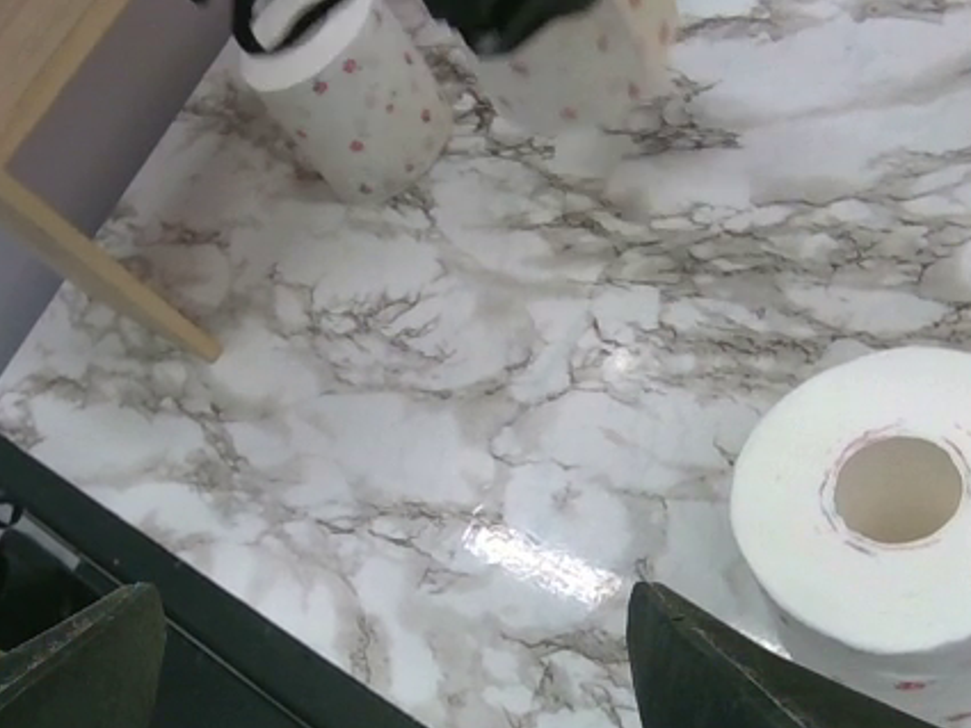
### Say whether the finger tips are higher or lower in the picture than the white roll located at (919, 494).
lower

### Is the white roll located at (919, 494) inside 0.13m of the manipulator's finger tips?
no

